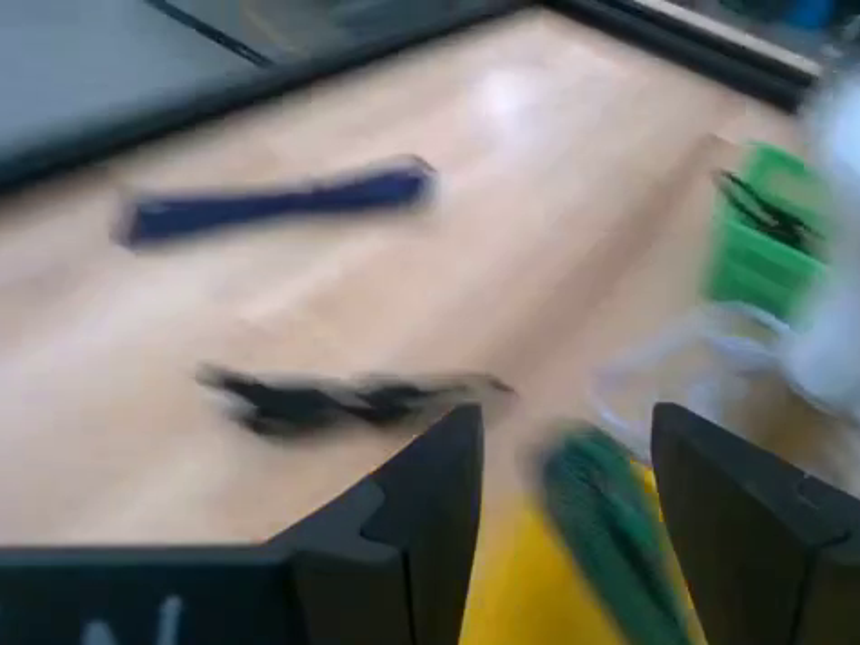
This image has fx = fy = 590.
Left or right: which way must the jaws travel to line up with the green basket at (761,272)? Reply in plain English.

Easy: right.

I want to know how far the green basket is from the camera. Reply in plain English.

325 millimetres from the camera.

